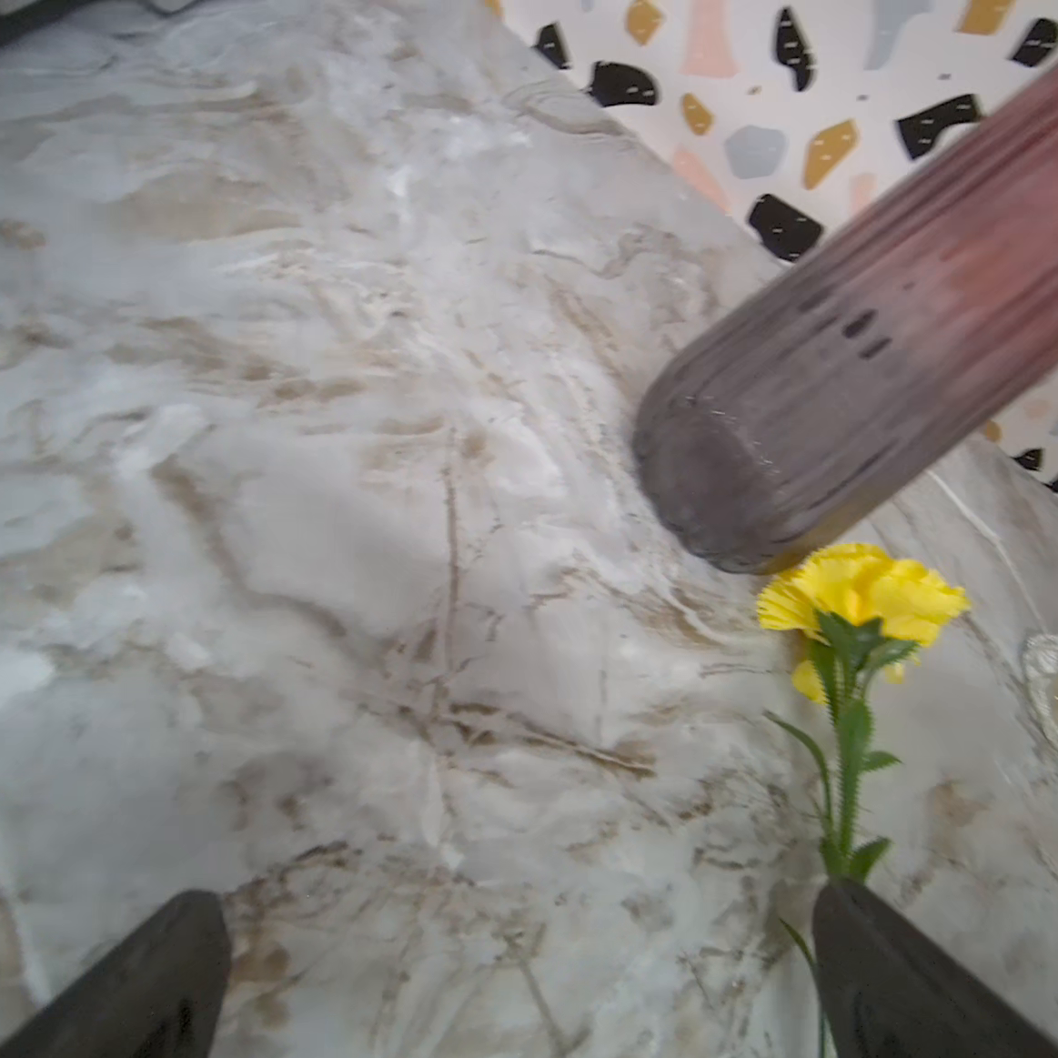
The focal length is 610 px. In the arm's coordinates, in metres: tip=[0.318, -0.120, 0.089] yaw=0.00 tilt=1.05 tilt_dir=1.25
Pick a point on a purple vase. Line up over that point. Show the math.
Purple vase: pixel (980, 312)
Spot straight below the gripper: (370, 918)
Error right in the image ≈ 0.131 m
Error up in the image ≈ 0.149 m
Image right, in the arm's axes = (cos(yaw), sin(yaw)) = (cos(0.00), sin(0.00)) = (1.000, 0.000)
Image up, in the arm's axes = (-sin(yaw), cos(yaw)) = (0.000, 1.000)
Move = error right × image right + error up × image up = 0.131 × (1.000, 0.000) + 0.149 × (0.000, 1.000) = (0.131, 0.149) m
New position = tip + move = (0.318, -0.120) + (0.131, 0.149) = (0.449, 0.029) m
Distance to move = √(0.131² + 0.149²) = 0.198 m
Lined up already (within 0.02 m)? 0.198 ≥ 0.02, so no
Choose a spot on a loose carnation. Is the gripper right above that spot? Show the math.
Loose carnation: pixel (861, 589)
Spot straight below the gripper: (370, 918)
Error right in the image ≈ 0.162 m
Error up in the image ≈ 0.101 m
Image right, in the arm's axes = (cos(yaw), sin(yaw)) = (cos(0.00), sin(0.00)) = (1.000, 0.000)
Image up, in the arm's axes = (-sin(yaw), cos(yaw)) = (0.000, 1.000)
Move = error right × image right + error up × image up = 0.162 × (1.000, 0.000) + 0.101 × (0.000, 1.000) = (0.162, 0.101) m
New position = tip + move = (0.318, -0.120) + (0.162, 0.101) = (0.480, -0.019) m
Distance to move = √(0.162² + 0.101²) = 0.191 m
Lined up (within 0.02 m)? 0.191 ≥ 0.02, so no
